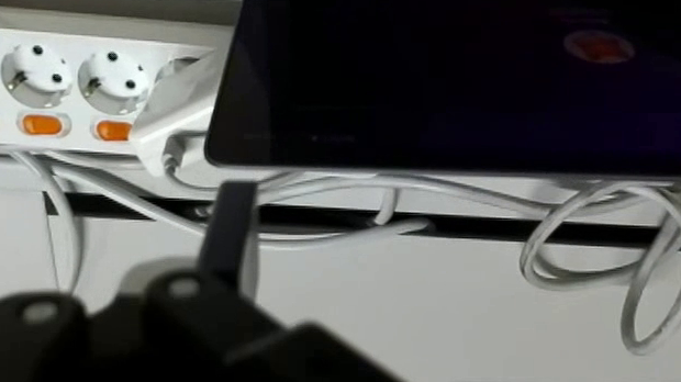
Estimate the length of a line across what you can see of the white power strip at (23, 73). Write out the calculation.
Real size ≈ 7.9 cm
Opposite edges: (18, 145), (29, 9)
Apparent size = √((29 - 18)² + (145 - 9)²) = 136 px
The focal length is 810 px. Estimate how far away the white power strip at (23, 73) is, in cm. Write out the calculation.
Distance = focal length × real size / apparent size = 810 × 7.9 / 136 = 47.1 cm
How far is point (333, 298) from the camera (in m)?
0.57
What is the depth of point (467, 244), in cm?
54.3
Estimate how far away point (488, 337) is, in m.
0.58
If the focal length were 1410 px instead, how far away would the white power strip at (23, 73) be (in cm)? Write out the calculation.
Distance = focal length × real size / apparent size = 1410 × 7.9 / 136 = 81.9 cm
